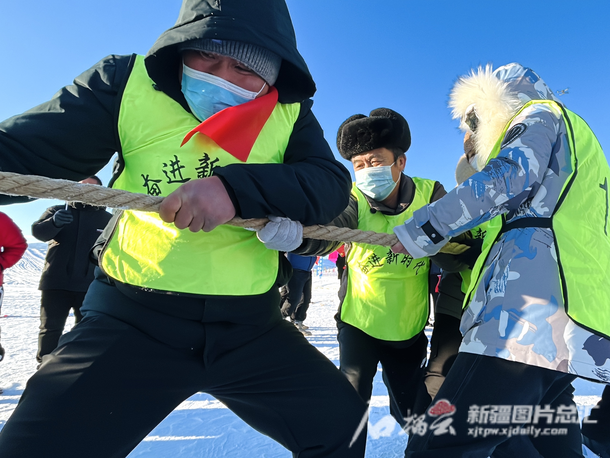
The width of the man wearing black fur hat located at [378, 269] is 1.7 feet.
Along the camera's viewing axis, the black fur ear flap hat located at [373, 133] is 6.2 feet out.
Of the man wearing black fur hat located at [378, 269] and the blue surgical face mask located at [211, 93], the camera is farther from the man wearing black fur hat.
